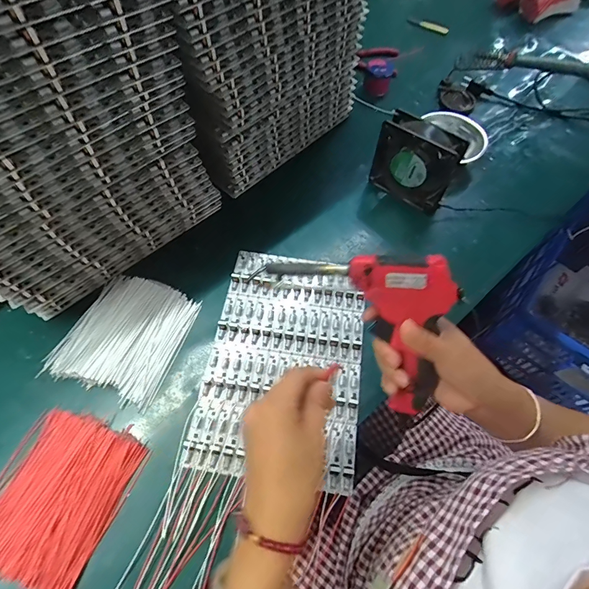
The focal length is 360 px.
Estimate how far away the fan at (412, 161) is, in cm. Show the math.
Opposite edges: (377, 139), (453, 178)
Real span ~ 13.4 cm
Apparent span = sqrt((453 - 377)**2 + (178 - 139)**2) = 85 px
Depth = focal length * real span / apparent span = 360 * 13.4 / 85 = 56.8 cm
